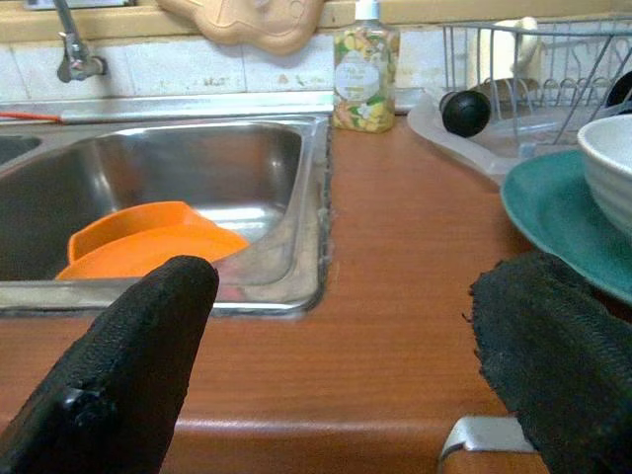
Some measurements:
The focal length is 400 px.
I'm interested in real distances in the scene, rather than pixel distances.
The Euclidean distance from the spot at pixel column 541, row 118 to the spot at pixel column 565, row 224 measures 23.7 cm.
Between the spot at pixel column 541, row 118 and the spot at pixel column 435, row 364, the lens is nearest to the spot at pixel column 435, row 364.
The spot at pixel column 565, row 224 appears at a camera distance of 25.2 cm.
The spot at pixel column 32, row 45 lies at roughly 62.9 cm from the camera.
The camera is separated from the spot at pixel column 336, row 40 by 49.3 cm.
The estimated depth of the spot at pixel column 578, row 439 from the camera is 6.3 cm.
